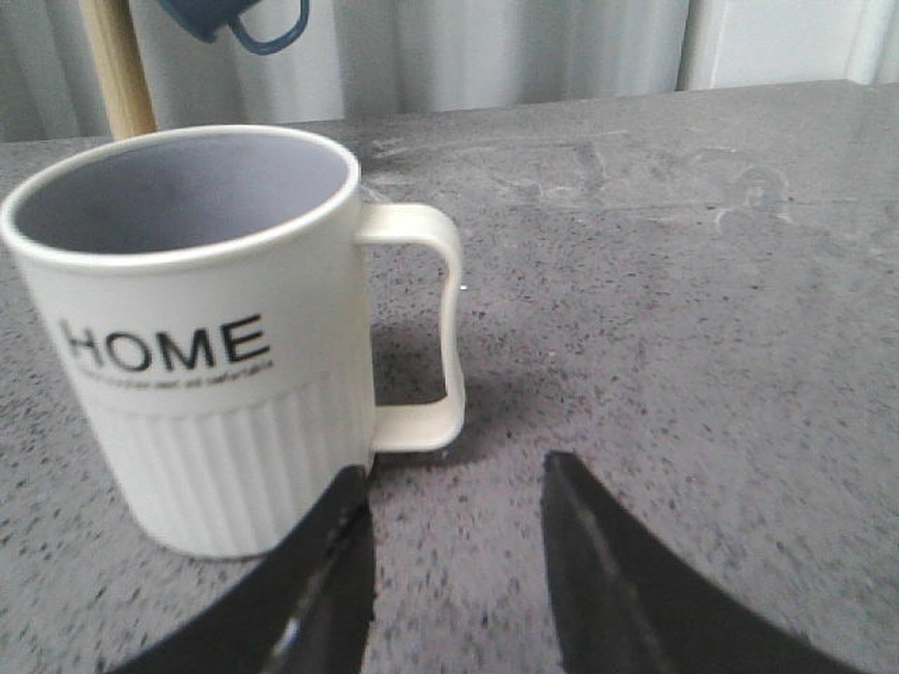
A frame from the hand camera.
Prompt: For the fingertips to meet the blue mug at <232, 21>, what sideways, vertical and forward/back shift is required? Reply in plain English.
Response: Getting the fingertips onto the blue mug at <232, 21> requires moving 105 millimeters left, 88 millimeters up and 258 millimeters forward.

